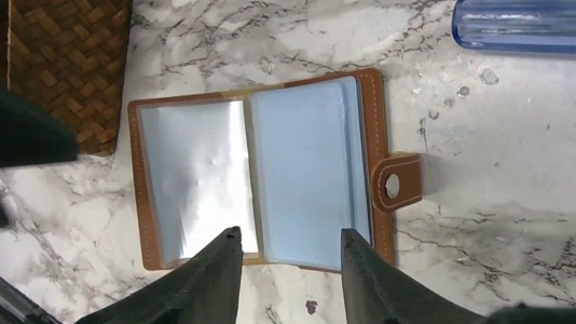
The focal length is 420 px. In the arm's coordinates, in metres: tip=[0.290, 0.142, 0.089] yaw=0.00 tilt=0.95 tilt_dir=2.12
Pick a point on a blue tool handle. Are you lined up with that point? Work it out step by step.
Blue tool handle: pixel (551, 17)
Where the gripper would land if lowered vertically: (384, 208)
Offset right in the picture ≈ 0.072 m
Offset up in the picture ≈ 0.075 m
Picture right, in the arm's axes = (cos(yaw), sin(yaw)) = (cos(0.00), sin(0.00)) = (1.000, 0.000)
Picture up, in the arm's axes = (-sin(yaw), cos(yaw)) = (0.000, 1.000)
Move = offset right · picture right + offset up · picture up = 0.072 · (1.000, 0.000) + 0.075 · (0.000, 1.000) = (0.072, 0.075) m
Target = tip + move = (0.290, 0.142) + (0.072, 0.075) = (0.362, 0.217) m
Distance to move = √(0.072² + 0.075²) = 0.104 m
Lined up (within 0.02 m)? 0.104 ≥ 0.02, so no
